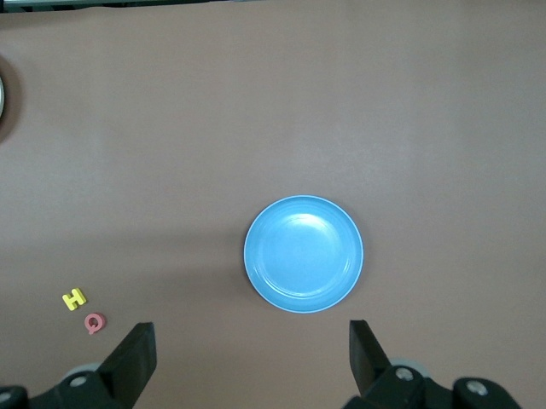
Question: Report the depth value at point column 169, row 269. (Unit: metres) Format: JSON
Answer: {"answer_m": 0.583}

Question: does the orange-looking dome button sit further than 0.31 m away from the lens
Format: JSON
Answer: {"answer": null}

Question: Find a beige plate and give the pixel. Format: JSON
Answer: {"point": null}

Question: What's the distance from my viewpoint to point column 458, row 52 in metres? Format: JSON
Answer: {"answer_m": 0.544}

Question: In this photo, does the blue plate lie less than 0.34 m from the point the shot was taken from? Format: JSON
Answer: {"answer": false}

